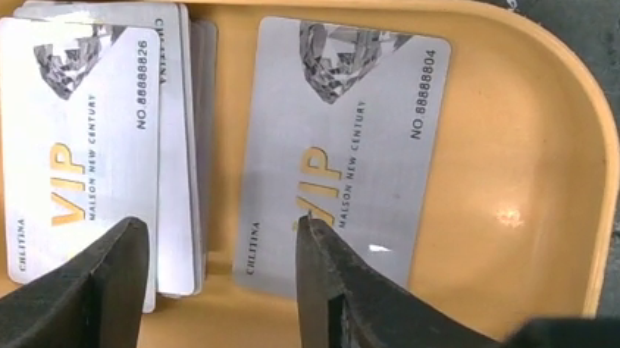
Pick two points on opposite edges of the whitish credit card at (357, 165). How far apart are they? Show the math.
True size ≈ 5.3 cm
Opposite edges: (245, 152), (426, 174)
Size in the image = √((426 − 245)² + (174 − 152)²) = 182 px
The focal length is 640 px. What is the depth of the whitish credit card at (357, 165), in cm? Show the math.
Distance = focal length × true size ÷ size in the image = 640 × 5.3 ÷ 182 = 18.6 cm
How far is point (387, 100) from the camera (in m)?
0.177
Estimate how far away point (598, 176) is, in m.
0.134
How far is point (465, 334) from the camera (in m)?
0.077
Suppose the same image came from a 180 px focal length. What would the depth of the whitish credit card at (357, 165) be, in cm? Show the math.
Distance = focal length × true size ÷ size in the image = 180 × 5.3 ÷ 182 = 5.2 cm
